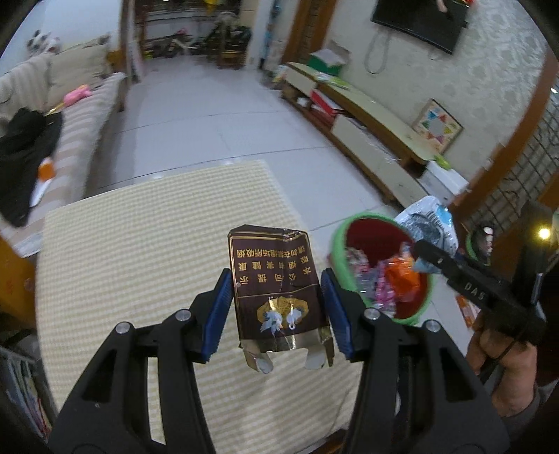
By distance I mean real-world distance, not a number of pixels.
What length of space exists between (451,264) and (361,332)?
0.147 metres

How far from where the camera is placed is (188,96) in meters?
1.634

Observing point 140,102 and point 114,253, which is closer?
point 114,253

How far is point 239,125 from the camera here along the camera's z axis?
1.424 metres

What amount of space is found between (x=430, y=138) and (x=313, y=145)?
2.812 feet

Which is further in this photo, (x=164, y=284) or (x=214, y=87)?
(x=214, y=87)

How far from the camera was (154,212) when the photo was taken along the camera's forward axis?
0.331m

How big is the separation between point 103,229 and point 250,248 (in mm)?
331

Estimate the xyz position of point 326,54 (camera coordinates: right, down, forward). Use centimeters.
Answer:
(45.5, -155.2, 154.4)

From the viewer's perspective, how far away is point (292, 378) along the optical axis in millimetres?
222

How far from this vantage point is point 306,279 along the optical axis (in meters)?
0.116

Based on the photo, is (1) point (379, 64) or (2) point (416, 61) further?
(1) point (379, 64)

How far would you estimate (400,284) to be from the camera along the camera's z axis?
0.381 m

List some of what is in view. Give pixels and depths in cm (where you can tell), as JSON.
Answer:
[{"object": "striped sofa", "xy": [83, 129]}, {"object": "flattened dark brown cigarette pack", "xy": [275, 290], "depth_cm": 11.2}, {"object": "bin", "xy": [339, 258], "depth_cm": 32.2}, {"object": "yellow checked table mat", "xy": [139, 244], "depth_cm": 28.8}]

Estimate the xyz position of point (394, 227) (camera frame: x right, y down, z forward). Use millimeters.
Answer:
(261, 18, 432)

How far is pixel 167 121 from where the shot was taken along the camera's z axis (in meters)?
1.309

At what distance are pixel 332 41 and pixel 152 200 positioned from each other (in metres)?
2.203

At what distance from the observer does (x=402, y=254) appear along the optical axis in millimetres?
409
